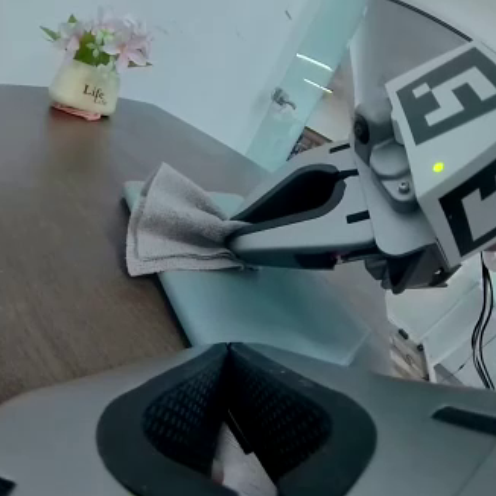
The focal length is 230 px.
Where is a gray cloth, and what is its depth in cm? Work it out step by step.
Pixel: (180, 228)
Edges: (130, 220), (236, 220)
Size in pixels = 236 - 130 = 106 px
Real size ≈ 7.6 cm
Depth = focal length · real size / size in pixels = 230 · 7.6 / 106 = 16.5 cm
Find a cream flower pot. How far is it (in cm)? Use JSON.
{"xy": [81, 85], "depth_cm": 31.5}
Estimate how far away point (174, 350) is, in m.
0.120
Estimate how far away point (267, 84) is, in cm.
121.2
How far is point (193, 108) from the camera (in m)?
0.905
